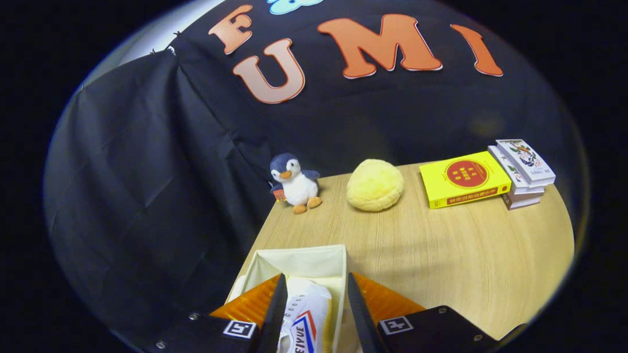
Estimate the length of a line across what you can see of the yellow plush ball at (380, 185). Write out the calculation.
Real size ≈ 16.1 cm
Edge pixels: (346, 185), (404, 185)
Apparent size = 404 − 346 = 58 px
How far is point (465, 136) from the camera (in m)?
0.501
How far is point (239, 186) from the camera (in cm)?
97.7
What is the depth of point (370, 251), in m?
0.441
